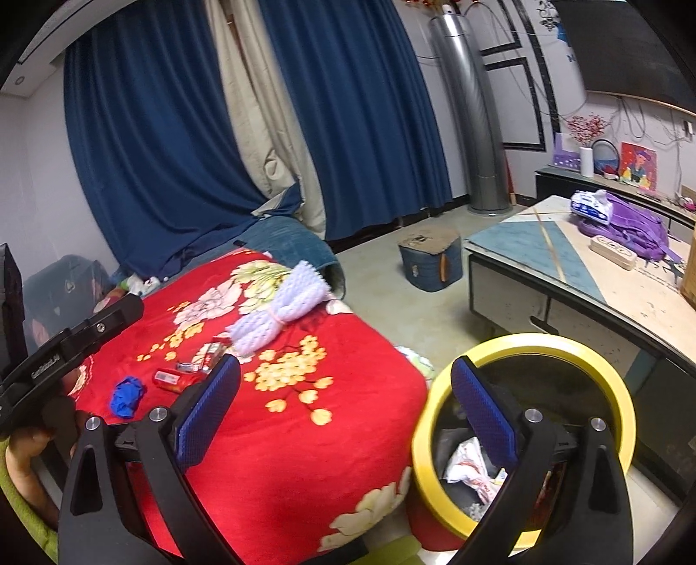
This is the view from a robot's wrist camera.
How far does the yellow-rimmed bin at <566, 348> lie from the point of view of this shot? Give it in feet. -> 0.8 feet
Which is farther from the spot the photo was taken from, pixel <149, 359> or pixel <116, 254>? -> Pixel <116, 254>
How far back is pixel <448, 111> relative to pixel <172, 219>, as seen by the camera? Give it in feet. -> 1.5 feet
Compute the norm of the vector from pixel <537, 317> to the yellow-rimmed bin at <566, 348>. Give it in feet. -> 1.3 feet
